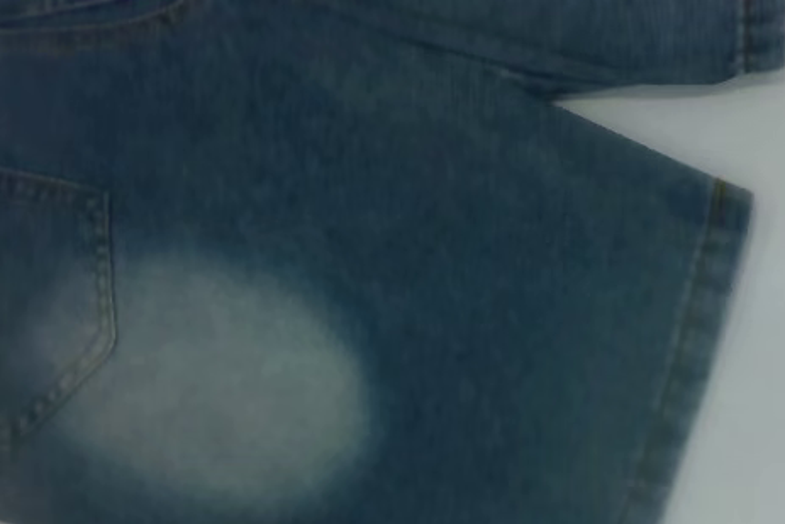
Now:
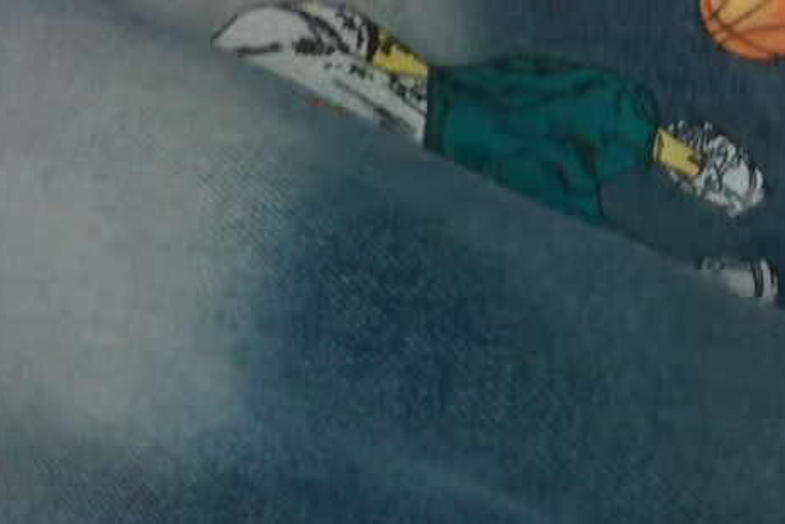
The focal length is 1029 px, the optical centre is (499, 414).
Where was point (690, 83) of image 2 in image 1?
out of view
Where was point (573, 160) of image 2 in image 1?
out of view
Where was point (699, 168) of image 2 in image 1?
out of view
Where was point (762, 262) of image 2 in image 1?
out of view
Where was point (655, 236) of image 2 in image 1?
out of view
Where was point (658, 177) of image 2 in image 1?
out of view
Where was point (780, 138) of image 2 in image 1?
out of view
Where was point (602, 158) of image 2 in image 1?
out of view
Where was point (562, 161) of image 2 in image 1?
out of view
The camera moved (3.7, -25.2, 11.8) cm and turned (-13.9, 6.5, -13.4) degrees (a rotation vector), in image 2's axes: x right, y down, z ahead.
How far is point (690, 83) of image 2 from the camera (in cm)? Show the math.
In image 1: out of view, so can't triangulate
Estimated depth ≈ 27.8 cm
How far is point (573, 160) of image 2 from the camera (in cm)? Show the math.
In image 1: out of view, so can't triangulate
Estimated depth ≈ 27.9 cm
